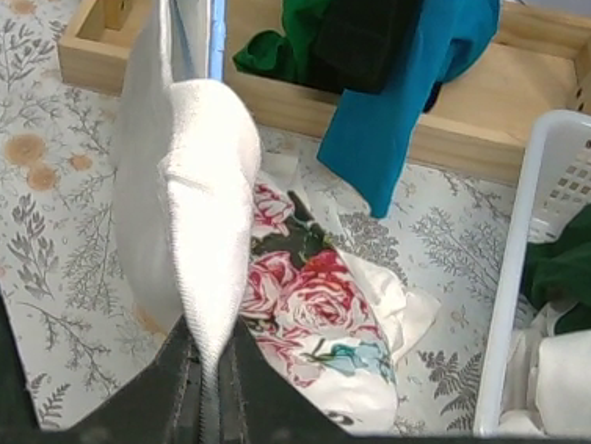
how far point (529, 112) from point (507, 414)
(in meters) 0.383
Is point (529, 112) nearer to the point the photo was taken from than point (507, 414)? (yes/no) No.
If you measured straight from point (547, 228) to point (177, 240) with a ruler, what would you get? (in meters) 0.555
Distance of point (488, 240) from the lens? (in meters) 0.600
